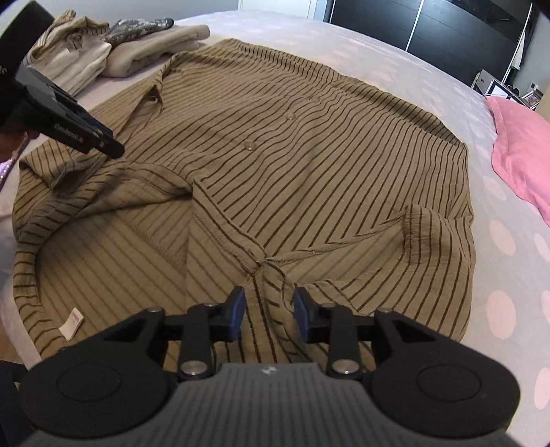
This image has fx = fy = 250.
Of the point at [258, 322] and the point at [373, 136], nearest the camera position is the point at [258, 322].
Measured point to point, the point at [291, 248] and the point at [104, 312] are 179 mm apart.
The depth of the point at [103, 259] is 205 mm.
